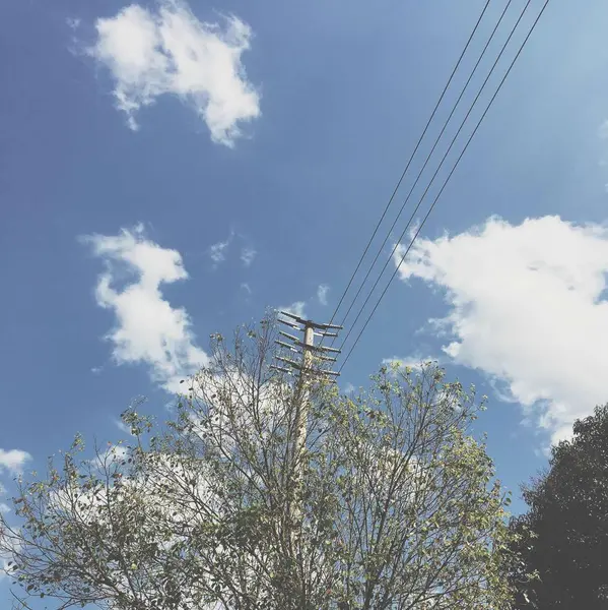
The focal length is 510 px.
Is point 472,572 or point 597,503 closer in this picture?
point 472,572

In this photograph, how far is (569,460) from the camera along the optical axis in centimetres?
2038

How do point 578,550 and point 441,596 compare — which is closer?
point 441,596

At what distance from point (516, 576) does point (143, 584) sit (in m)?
13.1

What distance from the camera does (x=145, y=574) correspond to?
916 centimetres

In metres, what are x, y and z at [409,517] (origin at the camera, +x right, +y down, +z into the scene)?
(1.93, 3.89, 9.30)

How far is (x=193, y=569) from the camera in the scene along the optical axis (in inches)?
352

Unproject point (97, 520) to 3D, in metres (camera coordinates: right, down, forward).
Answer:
(-3.89, 4.06, 9.61)

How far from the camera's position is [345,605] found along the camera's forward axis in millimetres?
8656

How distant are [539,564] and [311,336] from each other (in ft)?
40.6

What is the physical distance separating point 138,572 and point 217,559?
4.98 ft

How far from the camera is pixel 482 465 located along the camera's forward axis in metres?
10.0

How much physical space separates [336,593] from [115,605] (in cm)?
396

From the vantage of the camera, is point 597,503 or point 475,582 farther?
point 597,503

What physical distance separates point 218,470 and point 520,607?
14.0m

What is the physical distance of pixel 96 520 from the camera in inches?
378

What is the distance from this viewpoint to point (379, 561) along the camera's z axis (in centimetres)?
884

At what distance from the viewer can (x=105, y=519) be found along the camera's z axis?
9.62 meters

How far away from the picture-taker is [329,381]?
35.9 feet

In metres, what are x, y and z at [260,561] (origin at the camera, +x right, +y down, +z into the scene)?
(-0.77, 4.50, 8.92)

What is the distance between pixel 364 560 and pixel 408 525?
40.4 inches
